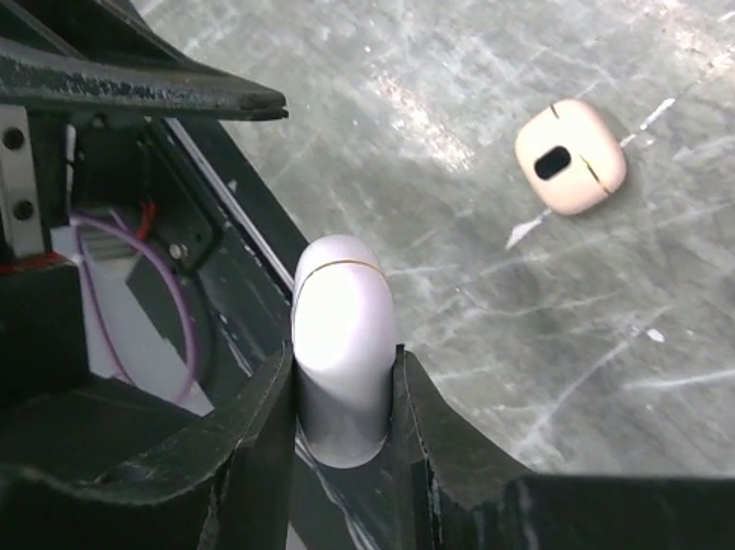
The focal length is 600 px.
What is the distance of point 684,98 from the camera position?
28.3 centimetres

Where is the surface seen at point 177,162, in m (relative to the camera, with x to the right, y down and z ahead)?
(-0.148, -0.088, 0.464)

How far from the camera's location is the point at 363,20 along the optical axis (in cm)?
36.8

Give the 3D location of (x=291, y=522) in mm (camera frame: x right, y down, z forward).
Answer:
(-57, 185, 439)

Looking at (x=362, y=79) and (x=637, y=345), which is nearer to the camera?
(x=637, y=345)

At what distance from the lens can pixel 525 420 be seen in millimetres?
342

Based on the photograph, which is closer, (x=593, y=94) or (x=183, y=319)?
(x=593, y=94)

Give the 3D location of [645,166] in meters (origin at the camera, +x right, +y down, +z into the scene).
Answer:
(0.138, -0.054, 0.295)

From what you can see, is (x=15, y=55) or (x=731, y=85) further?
(x=731, y=85)

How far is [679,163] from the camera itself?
28.7cm

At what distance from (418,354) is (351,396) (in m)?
0.249

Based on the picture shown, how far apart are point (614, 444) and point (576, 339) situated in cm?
6.0

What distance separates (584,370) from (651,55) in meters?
0.163

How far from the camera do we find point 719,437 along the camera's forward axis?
291 mm

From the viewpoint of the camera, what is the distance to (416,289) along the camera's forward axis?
0.369 m

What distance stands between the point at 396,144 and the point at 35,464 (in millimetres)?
274

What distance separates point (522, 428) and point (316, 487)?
162 millimetres

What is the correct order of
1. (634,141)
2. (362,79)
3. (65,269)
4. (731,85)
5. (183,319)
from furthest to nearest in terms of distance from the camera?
(183,319), (362,79), (634,141), (731,85), (65,269)

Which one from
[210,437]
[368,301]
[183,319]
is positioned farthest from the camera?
[183,319]

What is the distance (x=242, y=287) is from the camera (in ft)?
1.451

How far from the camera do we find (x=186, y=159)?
0.460 meters

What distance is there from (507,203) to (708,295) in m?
0.111

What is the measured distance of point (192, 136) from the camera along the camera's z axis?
459 millimetres
